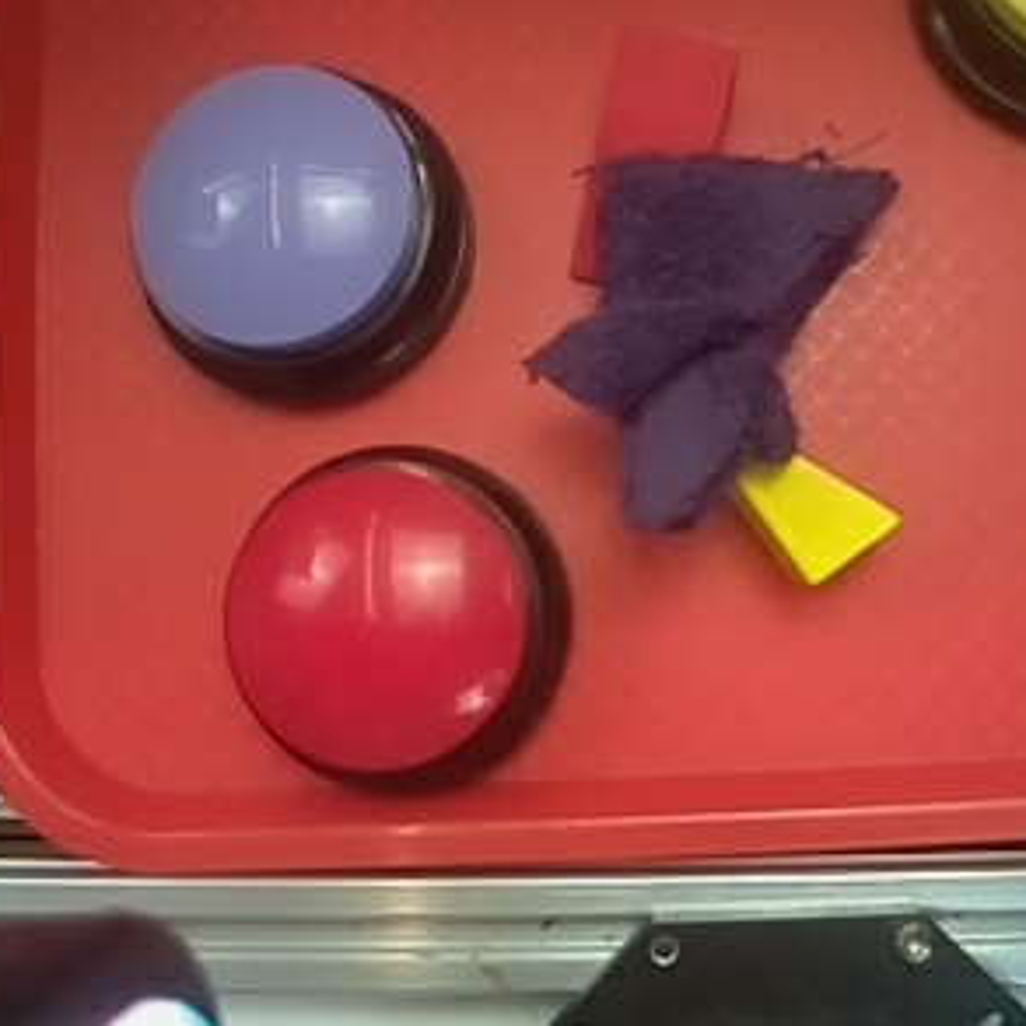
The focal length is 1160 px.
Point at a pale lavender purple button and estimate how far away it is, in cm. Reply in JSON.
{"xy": [278, 215], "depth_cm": 27.2}
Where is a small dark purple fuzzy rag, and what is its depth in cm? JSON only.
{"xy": [709, 330], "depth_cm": 25.2}
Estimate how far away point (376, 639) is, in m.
0.265
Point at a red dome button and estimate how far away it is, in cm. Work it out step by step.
Location: (379, 618)
Opposite edges: (225, 618), (565, 618)
Size in the image = 565 - 225 = 340 px
Actual size ≈ 8.0 cm
Distance from the camera = focal length × actual size / size in the image = 1160 × 8.0 / 340 = 27.3 cm
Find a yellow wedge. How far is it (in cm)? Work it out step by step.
Location: (817, 523)
Opposite edges: (785, 467), (852, 557)
Size in the image = √((852 - 785)² + (557 - 467)²) = 112 px
Actual size ≈ 2.6 cm
Distance from the camera = focal length × actual size / size in the image = 1160 × 2.6 / 112 = 26.9 cm
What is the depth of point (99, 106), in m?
0.304
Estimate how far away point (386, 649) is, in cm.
26.5
